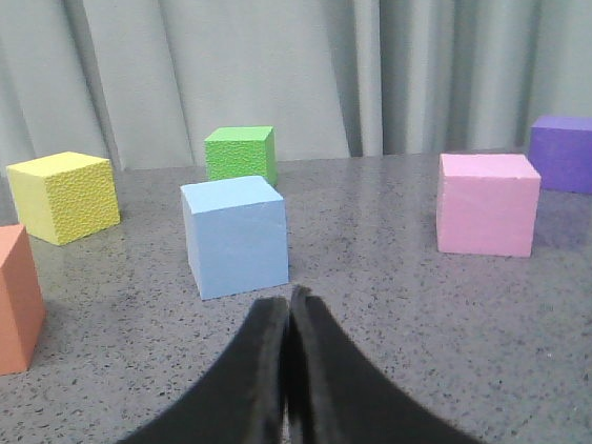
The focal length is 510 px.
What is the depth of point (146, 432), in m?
0.065
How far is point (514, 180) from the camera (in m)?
0.352
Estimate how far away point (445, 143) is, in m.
0.695
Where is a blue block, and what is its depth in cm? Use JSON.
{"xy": [233, 216], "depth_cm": 32.1}
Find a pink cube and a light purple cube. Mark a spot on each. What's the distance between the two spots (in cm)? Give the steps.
Pink cube: at (488, 192), depth ≈ 35.9 cm
Light purple cube: at (567, 144), depth ≈ 47.9 cm
Gap in the image plane ≈ 12.8 cm
Depth gap = 47.9 - 35.9 = 12.0 cm
Straight-line distance = sqrt(gap in the image plane^2 + depth gap^2) = sqrt(12.8^2 + 12.0^2) = 17.5 cm
